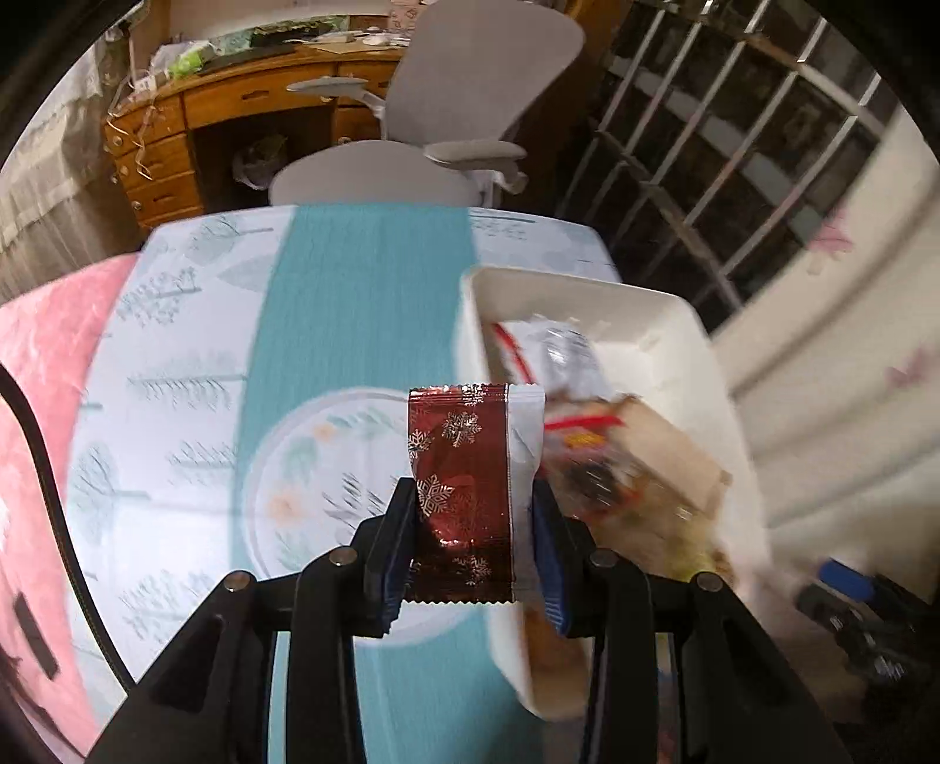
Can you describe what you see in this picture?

My gripper is holding a shiny red packet with snowflakes above a table with a patterned cloth and a white bin of packets, with a chair and a wooden desk behind.

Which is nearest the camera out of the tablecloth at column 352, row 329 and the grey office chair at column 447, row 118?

The tablecloth

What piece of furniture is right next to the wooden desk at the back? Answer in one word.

Chair

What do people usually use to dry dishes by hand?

A tea towel

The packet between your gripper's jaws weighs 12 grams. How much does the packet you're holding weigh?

The packet I'm holding weighs 12 grams.

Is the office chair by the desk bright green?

No, the office chair is grey.

